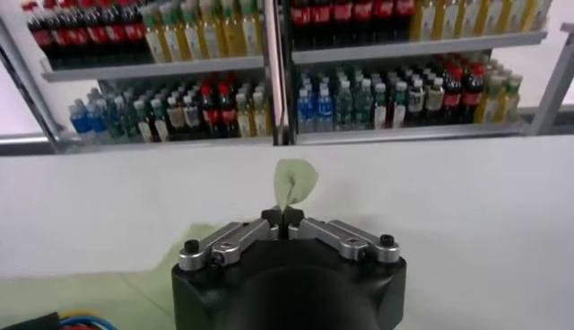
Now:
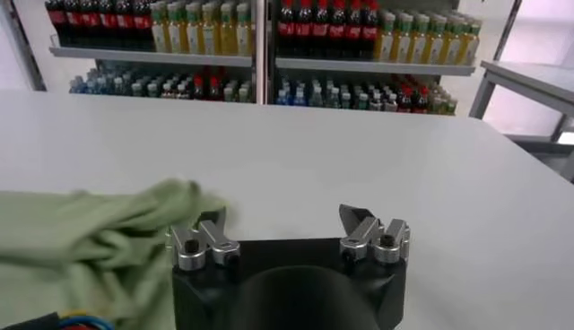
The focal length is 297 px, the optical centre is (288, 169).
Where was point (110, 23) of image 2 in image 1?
[100, 37]
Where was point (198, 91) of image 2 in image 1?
[207, 101]
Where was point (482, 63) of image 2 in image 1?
[563, 26]
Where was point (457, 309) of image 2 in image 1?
out of view
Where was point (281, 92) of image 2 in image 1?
[302, 92]
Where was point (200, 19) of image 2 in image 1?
[199, 18]
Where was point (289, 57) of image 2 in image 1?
[308, 50]
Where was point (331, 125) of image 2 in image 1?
[399, 179]
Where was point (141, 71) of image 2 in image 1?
[144, 84]
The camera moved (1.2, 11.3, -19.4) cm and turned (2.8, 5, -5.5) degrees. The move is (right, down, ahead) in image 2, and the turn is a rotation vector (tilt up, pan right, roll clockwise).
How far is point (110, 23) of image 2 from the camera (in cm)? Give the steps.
Match in image 1: (100, 37)
Lens distortion: small
With the camera's turn undone = (100, 37) rotated by (-2.8, -5, 5.5) degrees = (80, 28)
Parallax in x = 80 - 110 = -30 px
Pixels from centre = 80 - 288 = -208 px
Depth = (focal length * move right - pixels from centre * move ahead) / parallax = (297 * 1.2 - (-208) * (-19.4)) / (-30) = (356.4 - 4035.2) / (-30) = -3678.8 / (-30) = 122.6 cm
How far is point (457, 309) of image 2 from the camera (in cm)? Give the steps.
Match in image 1: out of view, so can't triangulate
Depth ~ 22.5 cm
